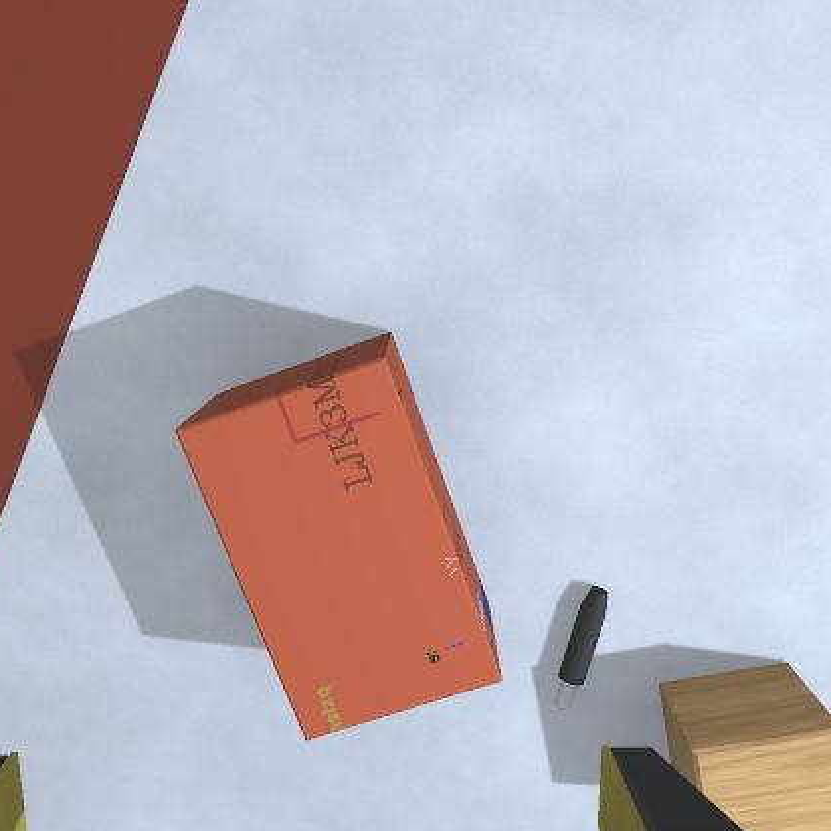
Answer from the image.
Question: How much should the hand move in the plane normal to the approach direction to point right at the box at (345, 537) (centimetres)?
Answer: 0.2 centimetres right, 0.2 centimetres up.

Question: how far do I still have to push forward to be even with the cube at (762, 756)
Give it in centimetres.
Answer: Around 10.9 centimetres.

Question: Looking down the gripper's axis, how far ahead of the tips is the box at (345, 537) (centimetres)?
Answer: Around 10.6 centimetres.

Question: Would the gripper have to move left or right to meet the cube at (762, 756)?
Answer: Right.

Question: How much farther forward along the tool axis is the plug than the fingertips (centimetres)?
Answer: Around 14.5 centimetres.

